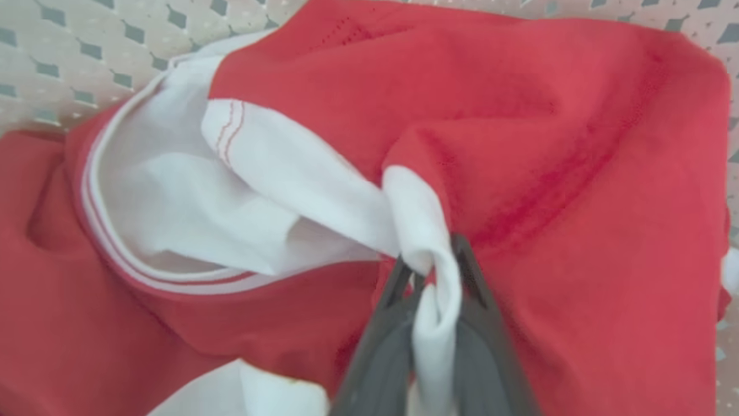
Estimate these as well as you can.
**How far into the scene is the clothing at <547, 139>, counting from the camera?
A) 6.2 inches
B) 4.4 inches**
B

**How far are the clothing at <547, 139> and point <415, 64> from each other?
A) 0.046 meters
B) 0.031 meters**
A

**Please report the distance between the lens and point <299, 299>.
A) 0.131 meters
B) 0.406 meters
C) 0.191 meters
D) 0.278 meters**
A

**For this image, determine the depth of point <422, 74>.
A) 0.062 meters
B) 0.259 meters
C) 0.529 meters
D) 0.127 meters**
D

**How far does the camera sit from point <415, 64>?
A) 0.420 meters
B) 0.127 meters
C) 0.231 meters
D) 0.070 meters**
B

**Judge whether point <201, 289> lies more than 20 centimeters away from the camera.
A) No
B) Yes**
A

